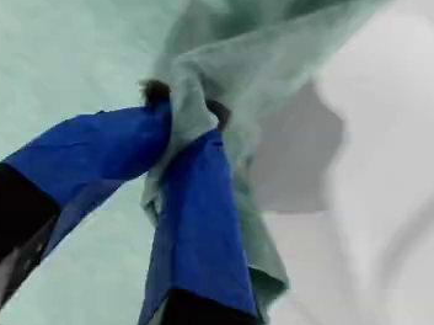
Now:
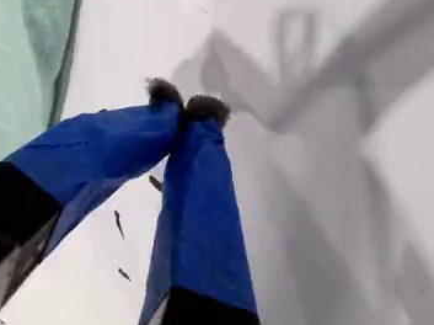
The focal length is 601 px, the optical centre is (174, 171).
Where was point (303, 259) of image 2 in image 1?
out of view
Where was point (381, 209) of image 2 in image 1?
out of view
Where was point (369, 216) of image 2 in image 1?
out of view
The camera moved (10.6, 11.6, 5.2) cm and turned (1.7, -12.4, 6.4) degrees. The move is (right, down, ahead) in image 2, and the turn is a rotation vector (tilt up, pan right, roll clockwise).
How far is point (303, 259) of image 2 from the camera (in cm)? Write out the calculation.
Match in image 1: out of view, so can't triangulate
Depth by eye ≈ 18.8 cm
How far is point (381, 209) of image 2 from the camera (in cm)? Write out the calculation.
Match in image 1: out of view, so can't triangulate
Depth by eye ≈ 16.4 cm
